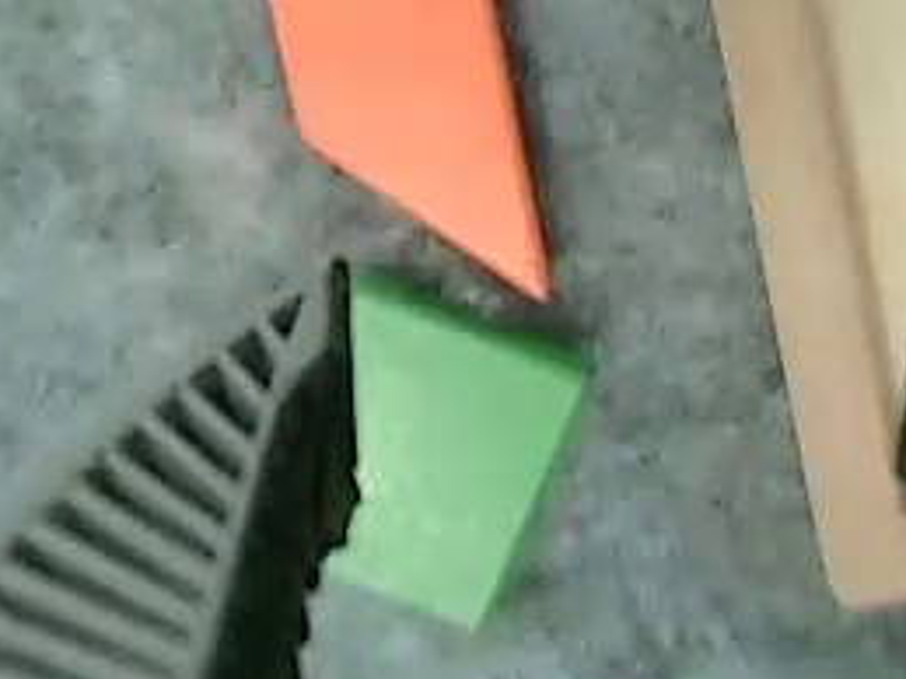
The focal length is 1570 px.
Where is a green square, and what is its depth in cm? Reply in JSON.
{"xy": [466, 407], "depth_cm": 18.7}
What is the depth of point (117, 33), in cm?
19.3
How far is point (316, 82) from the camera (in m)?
0.184
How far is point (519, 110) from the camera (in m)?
0.192
